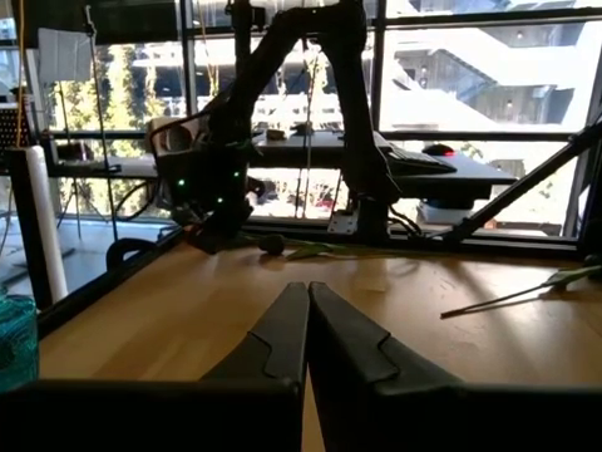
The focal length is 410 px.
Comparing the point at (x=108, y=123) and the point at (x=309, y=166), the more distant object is the point at (x=108, y=123).
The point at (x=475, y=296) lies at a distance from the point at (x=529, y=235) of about 0.3 m.
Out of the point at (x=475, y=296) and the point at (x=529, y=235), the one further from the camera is the point at (x=529, y=235).
